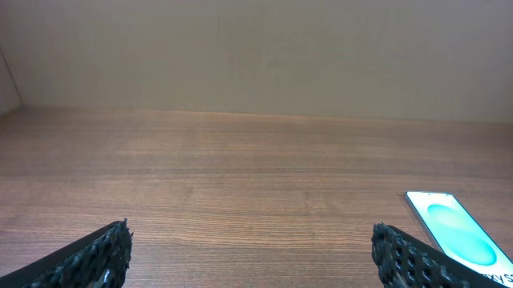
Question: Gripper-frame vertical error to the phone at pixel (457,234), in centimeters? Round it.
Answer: Down: 17 centimetres.

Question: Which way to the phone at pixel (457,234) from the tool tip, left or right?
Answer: Right.

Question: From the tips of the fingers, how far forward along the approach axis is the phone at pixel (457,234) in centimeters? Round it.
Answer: 16 centimetres.

